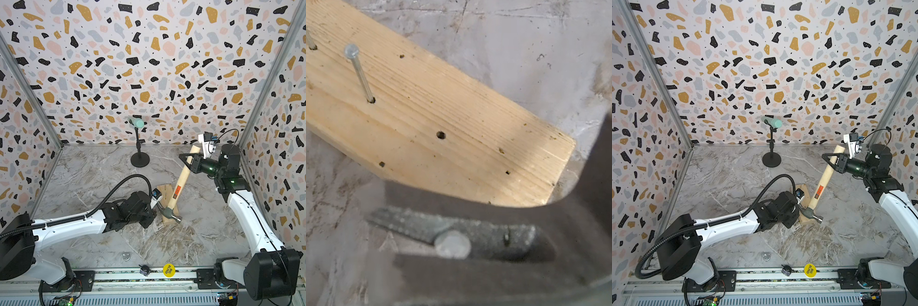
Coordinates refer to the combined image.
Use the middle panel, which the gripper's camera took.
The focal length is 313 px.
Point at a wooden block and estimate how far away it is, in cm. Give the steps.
Location: (406, 117)
Edge pixels: (374, 173), (442, 59)
Apparent size = √((442 - 374)² + (173 - 59)²) = 133 px
Real size ≈ 7.8 cm
Depth = focal length · real size / apparent size = 313 · 7.8 / 133 = 18.4 cm
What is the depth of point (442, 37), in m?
0.245
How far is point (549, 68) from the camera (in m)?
0.239
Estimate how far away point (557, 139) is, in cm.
18.4
